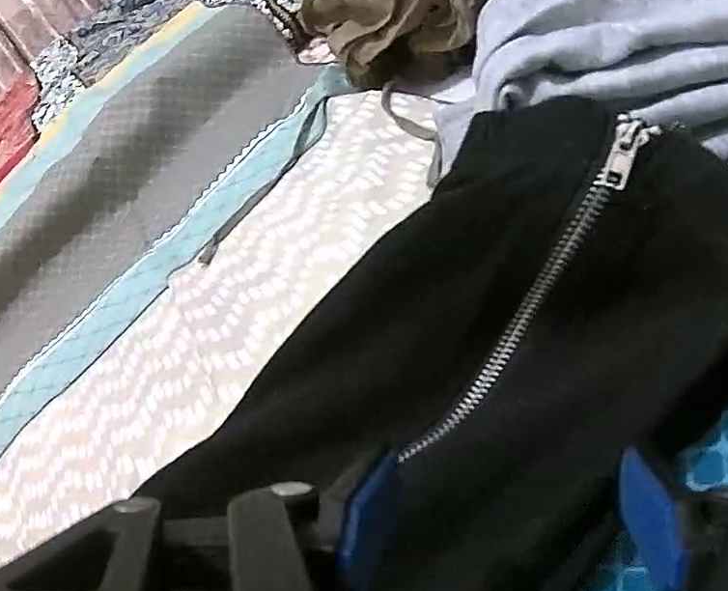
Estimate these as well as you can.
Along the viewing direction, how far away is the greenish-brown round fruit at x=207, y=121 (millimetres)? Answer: not found
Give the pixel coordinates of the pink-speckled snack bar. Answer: pink-speckled snack bar not found
Locate a silver zipper and estimate the distance from the camera (millimetres). Answer: x=550, y=268, 232 mm
The surface at x=279, y=563 and the surface at x=140, y=433: which of them is farther from the lens? Answer: surface at x=140, y=433
